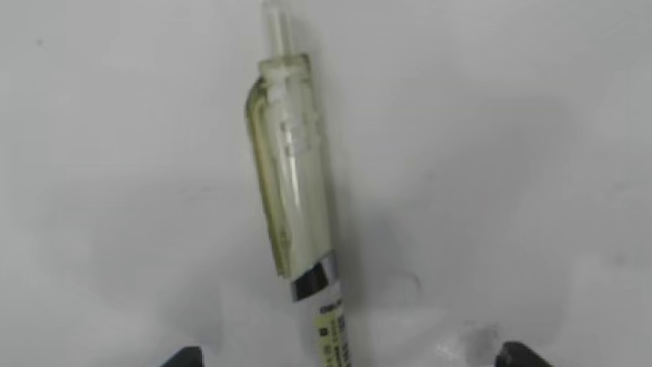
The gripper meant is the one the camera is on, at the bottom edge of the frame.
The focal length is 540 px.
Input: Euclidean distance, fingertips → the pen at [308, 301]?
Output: Around 1.6 centimeters to the pen at [308, 301].
